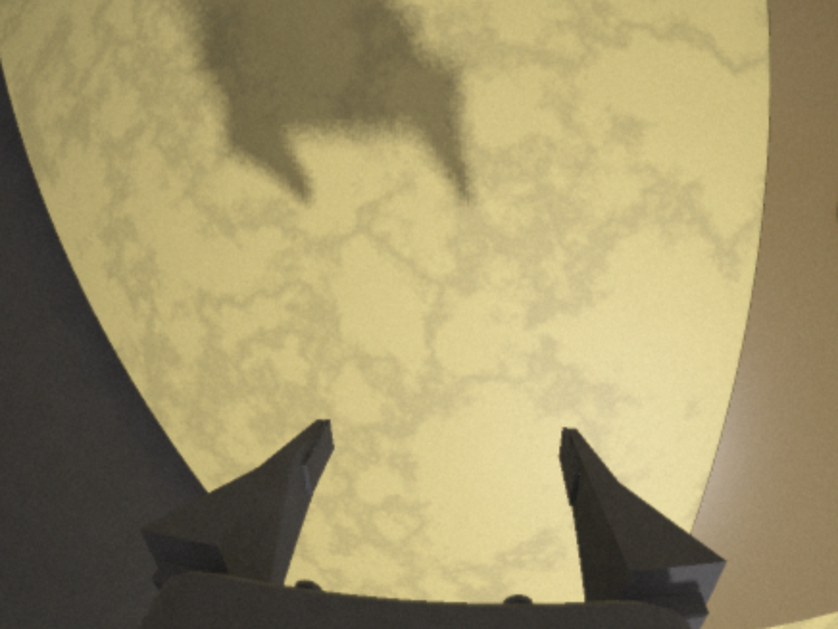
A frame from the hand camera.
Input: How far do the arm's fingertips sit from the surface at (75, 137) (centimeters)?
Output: 29.0
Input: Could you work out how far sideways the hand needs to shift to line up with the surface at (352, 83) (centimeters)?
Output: left: 5.1
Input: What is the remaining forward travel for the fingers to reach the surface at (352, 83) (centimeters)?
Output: 11.0
